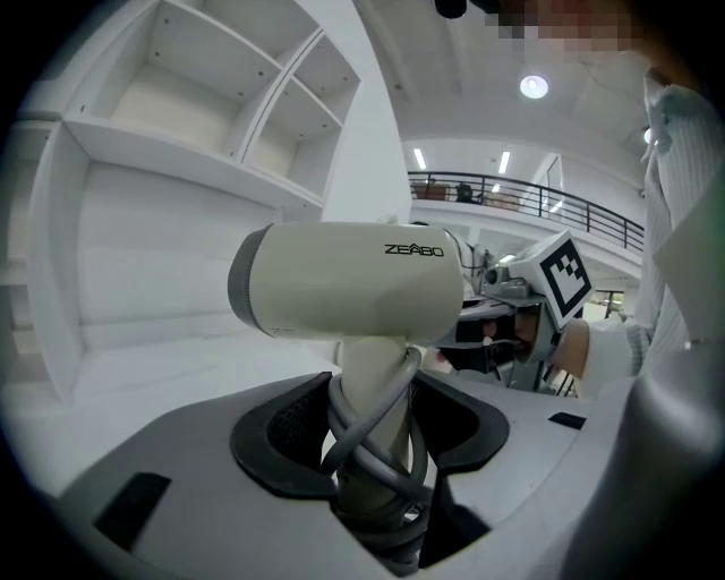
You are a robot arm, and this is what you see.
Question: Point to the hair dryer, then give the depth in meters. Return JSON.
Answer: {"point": [352, 282], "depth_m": 0.07}

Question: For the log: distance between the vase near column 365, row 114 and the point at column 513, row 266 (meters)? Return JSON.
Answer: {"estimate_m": null}

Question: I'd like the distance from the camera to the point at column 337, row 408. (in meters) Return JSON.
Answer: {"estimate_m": 0.07}

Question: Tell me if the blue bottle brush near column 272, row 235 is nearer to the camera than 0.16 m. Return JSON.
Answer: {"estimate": null}

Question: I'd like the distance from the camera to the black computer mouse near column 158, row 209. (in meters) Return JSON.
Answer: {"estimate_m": null}

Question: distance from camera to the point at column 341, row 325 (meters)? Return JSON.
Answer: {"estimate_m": 0.08}

